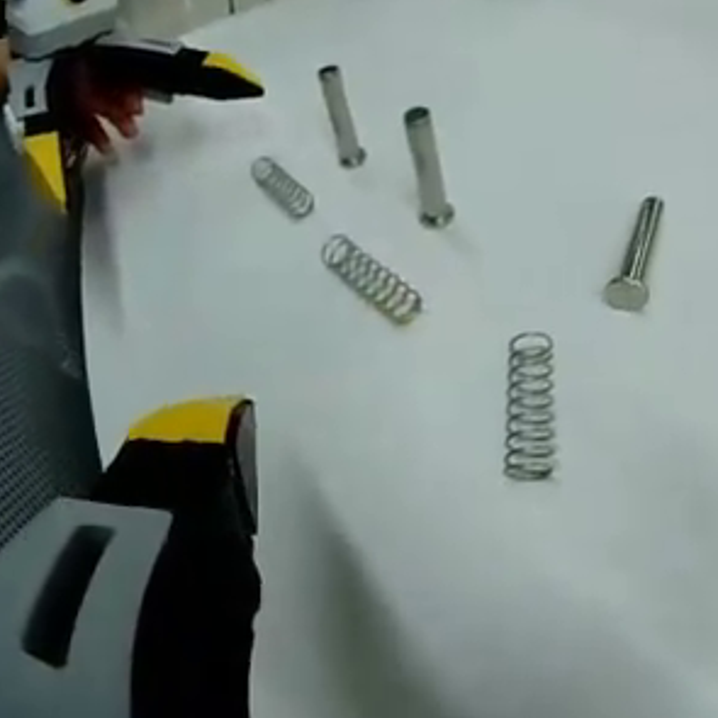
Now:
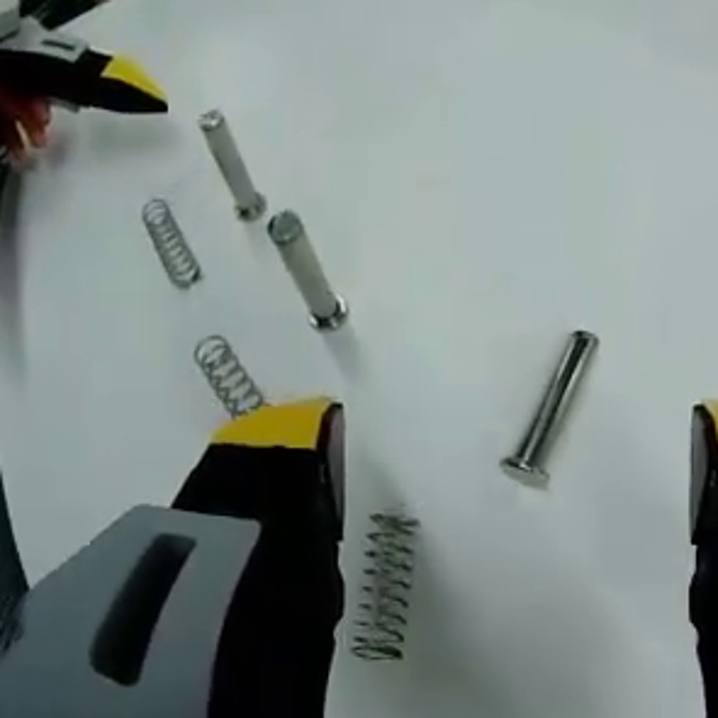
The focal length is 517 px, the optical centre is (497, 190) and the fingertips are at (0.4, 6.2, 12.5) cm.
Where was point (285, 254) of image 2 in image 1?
[413, 142]
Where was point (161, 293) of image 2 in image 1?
[275, 226]
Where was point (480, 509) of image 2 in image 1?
[596, 330]
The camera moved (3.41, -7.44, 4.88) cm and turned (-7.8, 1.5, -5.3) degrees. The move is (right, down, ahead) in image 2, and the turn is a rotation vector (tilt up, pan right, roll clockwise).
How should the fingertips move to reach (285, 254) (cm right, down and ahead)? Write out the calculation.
In image 1: (413, 142)
Lens distortion: noticeable, but triangulation still works here
With the camera's turn undone = (413, 142) rotated by (7.8, -1.5, 5.3) degrees = (405, 61)
Shift in y = 61 - 254 = -193 px
Pixels from centre = 61 - 190 = -129 px
Depth = (focal length · move down - pixels from centre · move ahead) / shift = (517 · (-7.44) - (-129) · 4.88) / (-193) = (-3846.48 - (-629.52)) / (-193) = -3216.96 / (-193) = 16.7 cm
Right of the camera ≈ -7.3 cm
Down from the camera ≈ 2.2 cm
Offset = (right, down, depth) - fingertips = (-7.3, 2.2, 16.7) - (0.4, 6.2, 12.5) = (-7.7, -4.0, 4.2) cm
Would the fingertips close on that exact spot? no
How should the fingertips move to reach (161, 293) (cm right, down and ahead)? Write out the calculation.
In image 1: (275, 226)
Lens distortion: too large to triangulate
Estimated depth ≈ 20.1 cm
Right of the camera ≈ -15.6 cm
Down from the camera ≈ 4.8 cm
Offset = (right, down, depth) - fingertips = (-15.6, 4.8, 20.1) - (0.4, 6.2, 12.5) = (-16.0, -1.4, 7.6) cm
Would the fingertips close on that exact spot? no
